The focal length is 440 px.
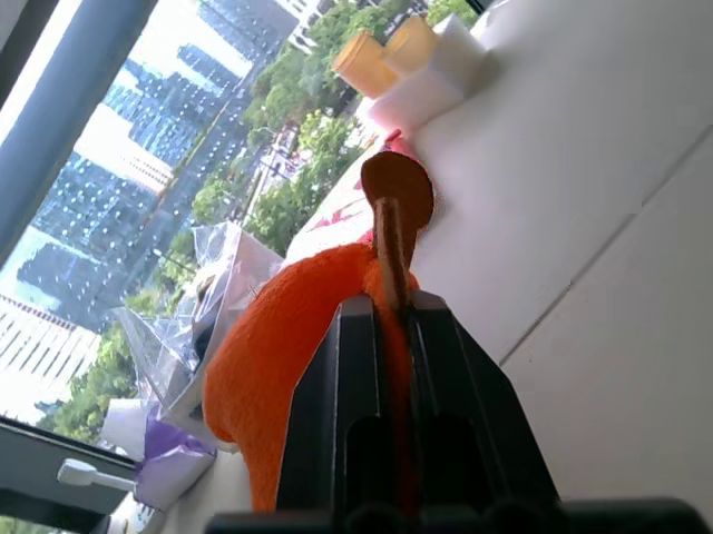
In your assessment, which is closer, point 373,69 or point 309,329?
point 309,329

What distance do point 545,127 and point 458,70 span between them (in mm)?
174

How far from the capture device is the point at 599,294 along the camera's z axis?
21.2 centimetres

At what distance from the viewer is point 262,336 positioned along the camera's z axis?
0.114m

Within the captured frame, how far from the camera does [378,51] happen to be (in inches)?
20.11

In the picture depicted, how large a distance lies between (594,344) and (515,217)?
11.5 centimetres

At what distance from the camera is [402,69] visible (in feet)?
1.536

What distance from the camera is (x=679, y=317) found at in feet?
0.585

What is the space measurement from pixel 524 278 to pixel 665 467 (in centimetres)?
12.1

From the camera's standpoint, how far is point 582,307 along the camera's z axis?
21.6 centimetres

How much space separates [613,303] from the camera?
20.4 cm

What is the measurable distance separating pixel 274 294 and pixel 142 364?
43.3cm

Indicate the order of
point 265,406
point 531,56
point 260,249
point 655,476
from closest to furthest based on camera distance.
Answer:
point 265,406, point 655,476, point 531,56, point 260,249

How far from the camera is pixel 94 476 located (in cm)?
59.5

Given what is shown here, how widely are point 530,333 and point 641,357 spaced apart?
2.24 inches

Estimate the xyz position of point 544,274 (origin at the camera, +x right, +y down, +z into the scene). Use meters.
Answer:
(0.107, 0.004, 0.247)

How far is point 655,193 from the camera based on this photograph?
0.719 feet

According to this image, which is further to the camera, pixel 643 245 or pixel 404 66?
pixel 404 66

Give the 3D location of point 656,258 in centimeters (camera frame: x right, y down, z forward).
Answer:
(13.8, -0.4, 20.0)

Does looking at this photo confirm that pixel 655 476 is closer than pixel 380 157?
No

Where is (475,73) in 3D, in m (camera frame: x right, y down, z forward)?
(0.131, -0.204, 0.467)

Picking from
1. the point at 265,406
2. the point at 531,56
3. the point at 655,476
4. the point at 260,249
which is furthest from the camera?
the point at 260,249
